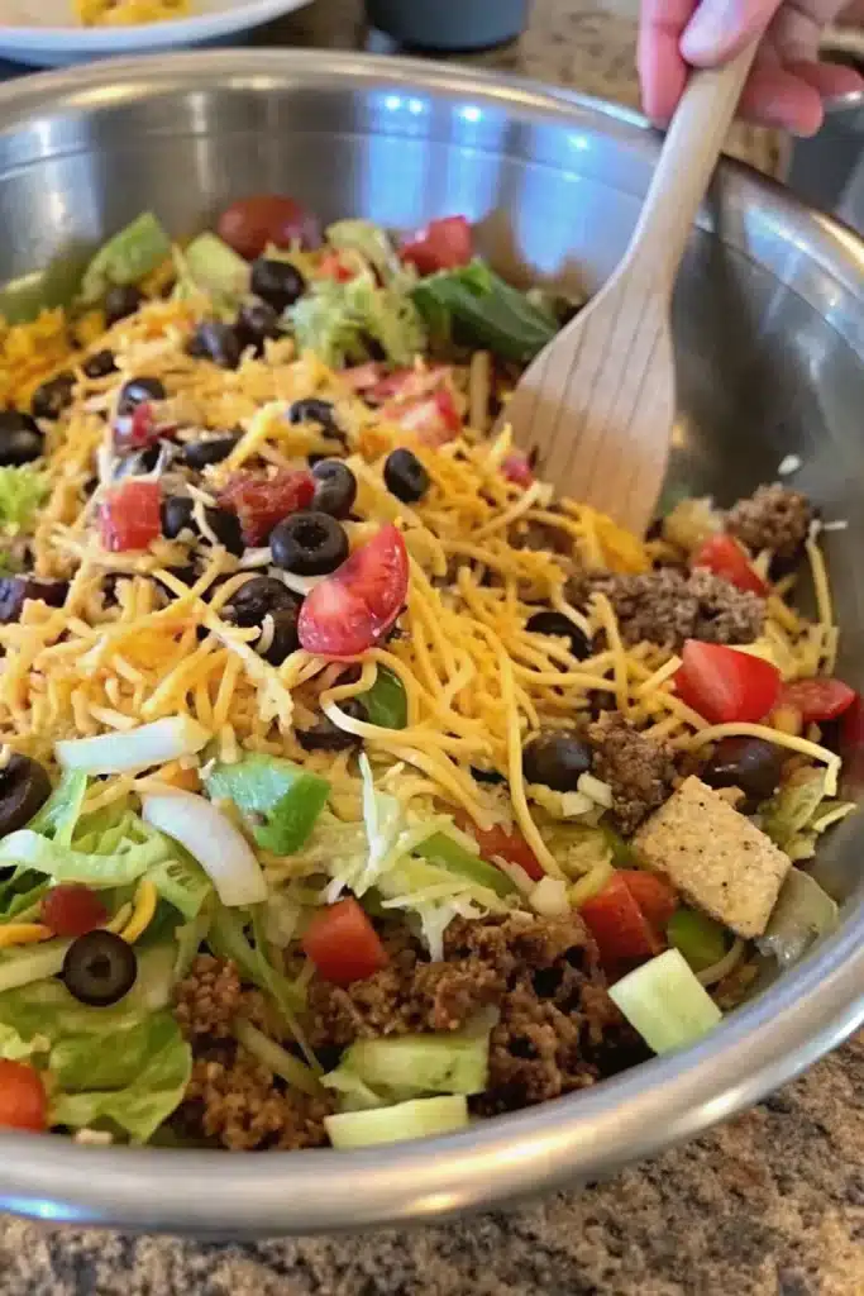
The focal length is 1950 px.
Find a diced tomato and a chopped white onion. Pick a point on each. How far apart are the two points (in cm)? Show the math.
Diced tomato: at (358, 599), depth ≈ 51.6 cm
Chopped white onion: at (133, 747), depth ≈ 49.5 cm
Difference in the image plane ≈ 6.8 cm
Depth difference = 51.6 − 49.5 = 2.1 cm
Straight-line distance = √(difference in the image plane² + depth difference²) = √(6.8² + 2.1²) = 7.1 cm
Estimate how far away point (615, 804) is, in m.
0.522
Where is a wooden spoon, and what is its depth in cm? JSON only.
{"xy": [630, 333], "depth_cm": 62.6}
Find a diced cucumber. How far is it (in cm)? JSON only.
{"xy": [421, 1063], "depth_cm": 45.9}
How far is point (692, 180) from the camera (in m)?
0.612
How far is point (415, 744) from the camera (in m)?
0.504
